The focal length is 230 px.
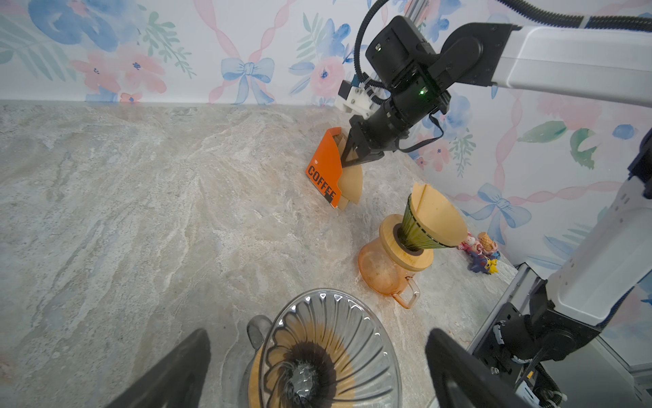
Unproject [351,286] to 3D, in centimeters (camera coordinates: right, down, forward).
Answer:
(5.6, 13.2, 41.4)

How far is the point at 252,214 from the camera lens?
0.429 m

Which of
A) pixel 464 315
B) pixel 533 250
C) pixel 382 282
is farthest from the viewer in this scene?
pixel 533 250

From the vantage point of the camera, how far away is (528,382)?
42.0cm

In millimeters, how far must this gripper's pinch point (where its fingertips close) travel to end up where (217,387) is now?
256

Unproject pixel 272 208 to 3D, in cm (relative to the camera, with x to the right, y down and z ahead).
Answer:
(-9.6, 0.0, 45.5)

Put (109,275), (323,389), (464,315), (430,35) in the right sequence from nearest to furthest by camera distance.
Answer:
(323,389)
(109,275)
(464,315)
(430,35)

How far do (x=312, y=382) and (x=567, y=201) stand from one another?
28.71 inches

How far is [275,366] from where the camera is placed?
16.8cm

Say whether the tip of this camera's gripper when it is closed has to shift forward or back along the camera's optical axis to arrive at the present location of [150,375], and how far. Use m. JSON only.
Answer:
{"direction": "back", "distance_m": 0.026}

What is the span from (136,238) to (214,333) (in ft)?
0.574

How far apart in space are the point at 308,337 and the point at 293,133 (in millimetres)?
521

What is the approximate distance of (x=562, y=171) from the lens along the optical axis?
56.0 centimetres

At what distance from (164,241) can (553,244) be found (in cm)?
89.0

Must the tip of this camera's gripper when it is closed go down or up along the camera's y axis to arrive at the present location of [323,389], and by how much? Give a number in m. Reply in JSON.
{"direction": "down", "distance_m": 0.107}

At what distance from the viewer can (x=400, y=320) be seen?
16.01 inches

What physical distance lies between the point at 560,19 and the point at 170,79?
2.210 feet

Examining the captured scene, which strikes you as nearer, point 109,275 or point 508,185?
point 109,275

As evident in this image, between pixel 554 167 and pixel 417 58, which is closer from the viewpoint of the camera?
pixel 417 58

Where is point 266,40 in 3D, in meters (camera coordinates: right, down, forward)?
(-0.138, -0.399, 0.579)

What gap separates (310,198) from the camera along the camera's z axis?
50.8 centimetres

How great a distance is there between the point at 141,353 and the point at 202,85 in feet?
1.787

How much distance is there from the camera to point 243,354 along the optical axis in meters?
0.295

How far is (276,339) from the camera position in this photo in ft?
0.555

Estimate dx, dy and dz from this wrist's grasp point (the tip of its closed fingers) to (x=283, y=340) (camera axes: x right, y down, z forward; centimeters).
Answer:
(-2.9, 5.0, 9.2)

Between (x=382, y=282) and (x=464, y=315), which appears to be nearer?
(x=382, y=282)

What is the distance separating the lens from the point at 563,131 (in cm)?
54.5
